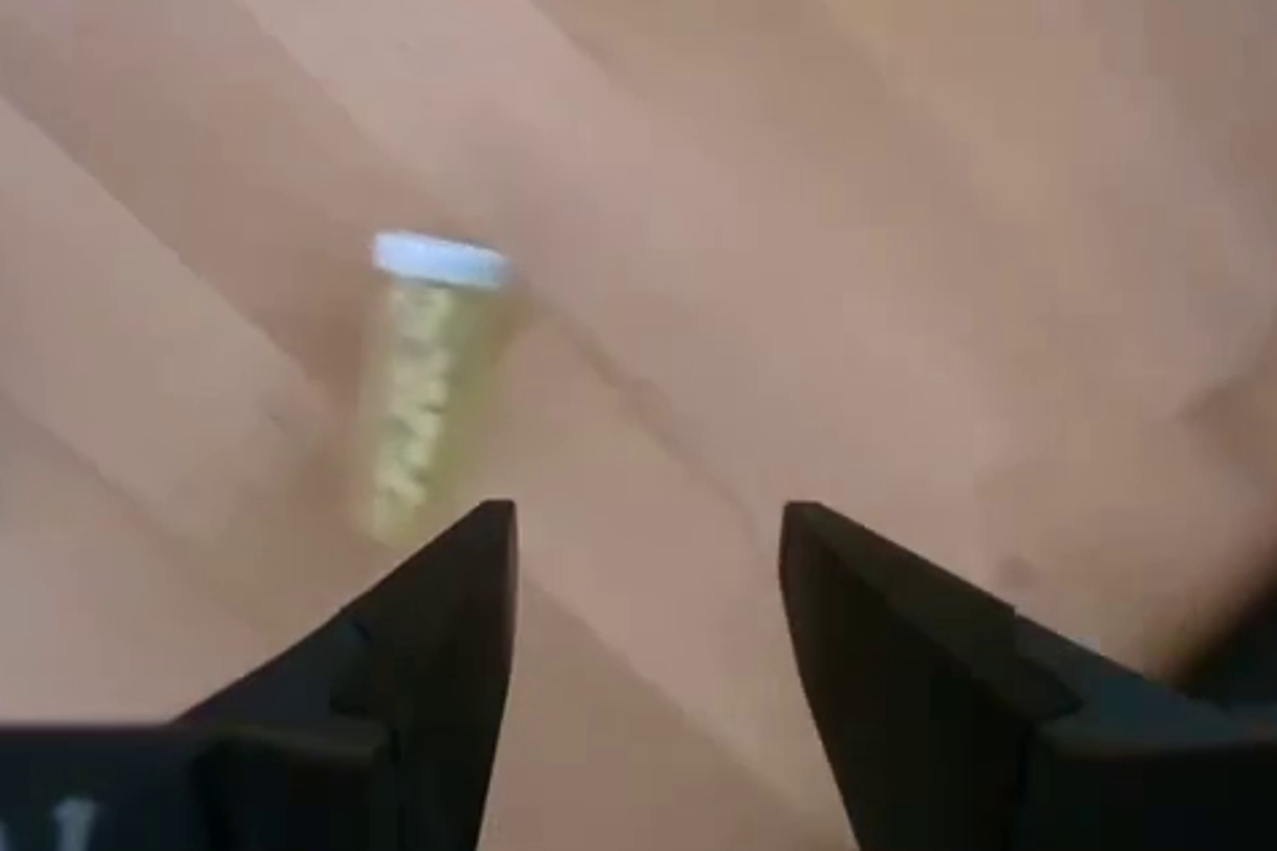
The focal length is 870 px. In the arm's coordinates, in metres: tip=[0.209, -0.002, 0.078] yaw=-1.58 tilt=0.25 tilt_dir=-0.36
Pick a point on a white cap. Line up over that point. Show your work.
White cap: at (416, 255)
Where the gripper would land: (593, 417)
Offset right in the image ≈ -0.039 m
Offset up in the image ≈ 0.038 m
Image right, in the arm's axes = (cos(yaw), sin(yaw)) = (cos(-1.58), sin(-1.58)) = (-0.009, -1.000)
Image up, in the arm's axes = (-sin(yaw), cos(yaw)) = (1.000, -0.009)
Move = offset right * image right + offset up * image up = -0.039 * (-0.009, -1.000) + 0.038 * (1.000, -0.009) = (0.038, 0.039) m
Target = tip + move = (0.209, -0.002) + (0.038, 0.039) = (0.247, 0.037) m
Length of the move = sqrt(0.038^2 + 0.039^2) = 0.054 m
Lined up to begin with (within 0.02 m)? 0.054 >= 0.02, so no
